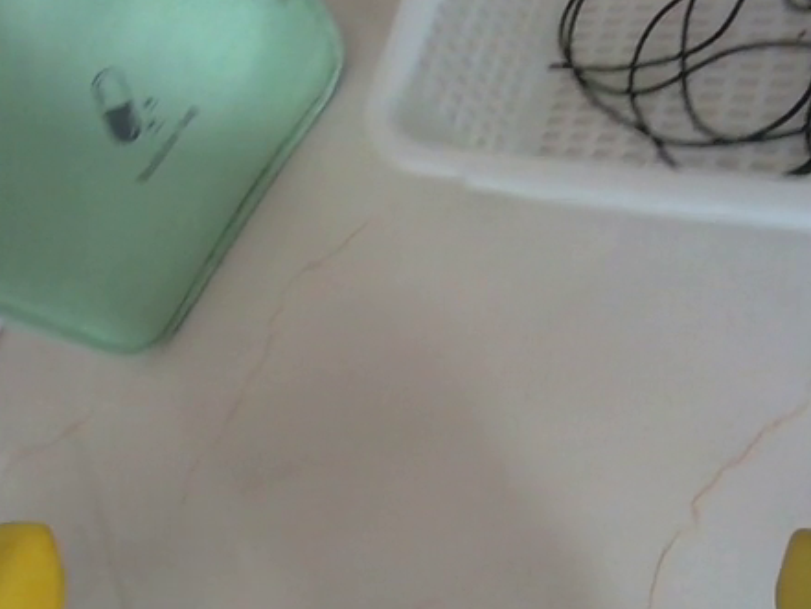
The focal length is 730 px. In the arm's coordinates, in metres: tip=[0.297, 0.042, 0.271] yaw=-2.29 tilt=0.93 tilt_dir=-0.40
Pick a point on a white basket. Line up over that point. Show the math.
White basket: at (473, 109)
Where the gripper would land: (653, 595)
Error right in the image ≈ -0.057 m
Error up in the image ≈ 0.236 m
Image right, in the arm's axes = (cos(yaw), sin(yaw)) = (cos(-2.29), sin(-2.29)) = (-0.659, -0.752)
Image up, in the arm's axes = (-sin(yaw), cos(yaw)) = (0.752, -0.659)
Move = error right * image right + error up * image up = -0.057 * (-0.659, -0.752) + 0.236 * (0.752, -0.659) = (0.215, -0.113) m
Goal = tip + move = (0.297, 0.042) + (0.215, -0.113) = (0.512, -0.071) m
Distance to move = sqrt(0.215^2 + (-0.113)^2) = 0.243 m
Lined up already (within 0.02 m)? 0.243 >= 0.02, so no
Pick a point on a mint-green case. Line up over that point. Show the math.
Mint-green case: at (92, 96)
Where the gripper would land: (653, 595)
Error right in the image ≈ -0.228 m
Error up in the image ≈ 0.233 m
Image right, in the arm's axes = (cos(yaw), sin(yaw)) = (cos(-2.29), sin(-2.29)) = (-0.659, -0.752)
Image up, in the arm's axes = (-sin(yaw), cos(yaw)) = (0.752, -0.659)
Move = error right * image right + error up * image up = -0.228 * (-0.659, -0.752) + 0.233 * (0.752, -0.659) = (0.325, 0.018) m
Goal = tip + move = (0.297, 0.042) + (0.325, 0.018) = (0.622, 0.060) m
Distance to move = sqrt(0.325^2 + 0.018^2) = 0.325 m
Lined up already (within 0.02 m)? 0.325 >= 0.02, so no
